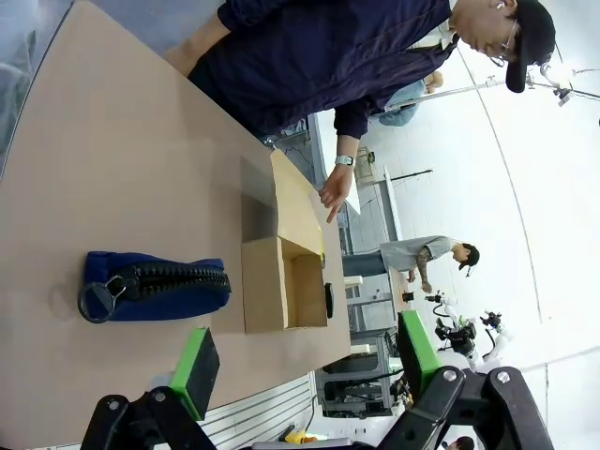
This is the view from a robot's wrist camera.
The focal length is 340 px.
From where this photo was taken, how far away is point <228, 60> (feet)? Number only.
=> 2.3
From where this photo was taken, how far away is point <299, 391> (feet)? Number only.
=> 3.5
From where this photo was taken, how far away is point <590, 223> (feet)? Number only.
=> 10.5
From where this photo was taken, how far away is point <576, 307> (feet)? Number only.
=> 10.2
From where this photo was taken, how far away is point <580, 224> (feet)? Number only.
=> 10.8
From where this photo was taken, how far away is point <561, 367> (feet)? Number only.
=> 9.8
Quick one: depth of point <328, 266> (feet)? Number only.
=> 3.9
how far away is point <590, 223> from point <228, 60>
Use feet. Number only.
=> 15.2
